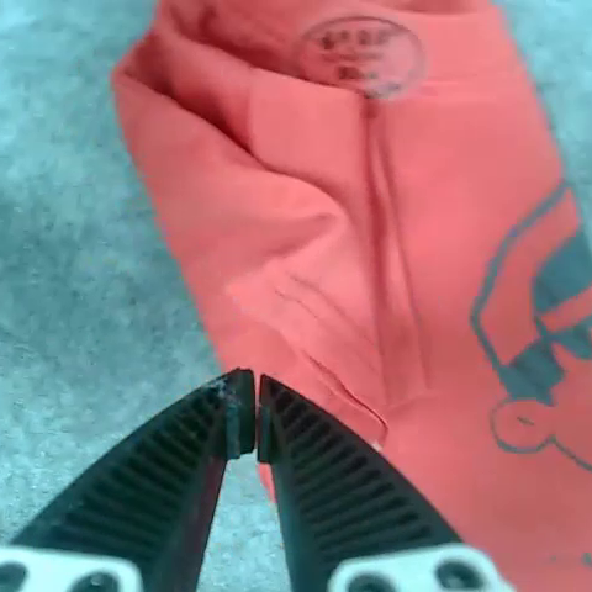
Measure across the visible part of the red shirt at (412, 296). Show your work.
Real span ≈ 13.0 cm
Endpoints: (223, 366), (581, 235)
Span in the image = √((581 − 223)² + (366 − 235)²) = 381 px
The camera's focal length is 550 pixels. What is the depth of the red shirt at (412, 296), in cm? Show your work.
Depth = focal length × real span ÷ span in the image = 550 × 13.0 ÷ 381 = 18.8 cm
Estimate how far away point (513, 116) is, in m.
0.171
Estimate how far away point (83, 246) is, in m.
0.189
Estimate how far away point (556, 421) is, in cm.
21.5
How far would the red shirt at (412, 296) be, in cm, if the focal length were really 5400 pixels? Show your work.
Depth = focal length × real span ÷ span in the image = 5400 × 13.0 ÷ 381 = 184.3 cm
